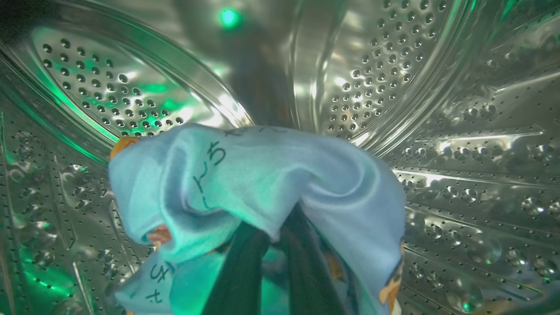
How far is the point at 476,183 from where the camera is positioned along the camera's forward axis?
6.58 inches

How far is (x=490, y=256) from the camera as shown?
141 mm

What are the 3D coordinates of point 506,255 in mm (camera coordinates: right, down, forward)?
(151, 67, 133)

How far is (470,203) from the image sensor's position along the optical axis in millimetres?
165

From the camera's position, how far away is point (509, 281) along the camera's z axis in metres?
0.12

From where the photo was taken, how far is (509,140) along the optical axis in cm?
15.4

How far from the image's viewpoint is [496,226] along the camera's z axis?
14.4 cm

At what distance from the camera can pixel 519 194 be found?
0.14 metres

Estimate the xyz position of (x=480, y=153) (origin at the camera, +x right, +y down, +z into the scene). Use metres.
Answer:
(0.167, 0.000, 0.171)

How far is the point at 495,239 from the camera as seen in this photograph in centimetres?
14.2

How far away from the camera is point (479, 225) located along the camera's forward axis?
15.4 centimetres

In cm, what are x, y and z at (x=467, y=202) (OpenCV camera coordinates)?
(15.2, 4.0, 16.7)
